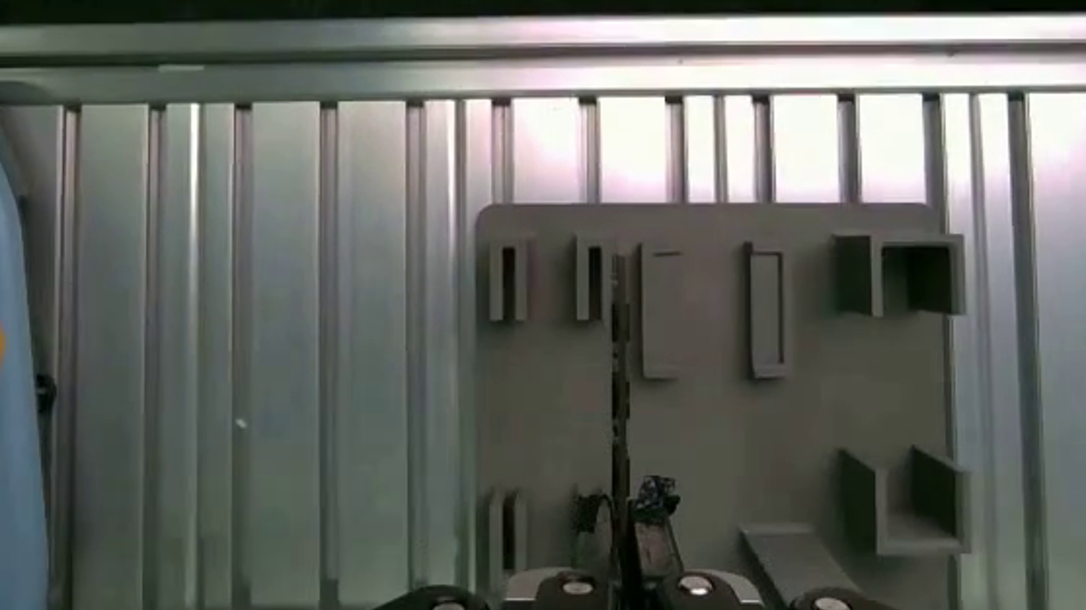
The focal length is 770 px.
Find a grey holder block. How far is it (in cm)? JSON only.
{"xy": [911, 517], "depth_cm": 32.3}
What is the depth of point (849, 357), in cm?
34.1
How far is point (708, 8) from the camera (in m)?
1.167
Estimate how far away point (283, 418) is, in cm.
34.4
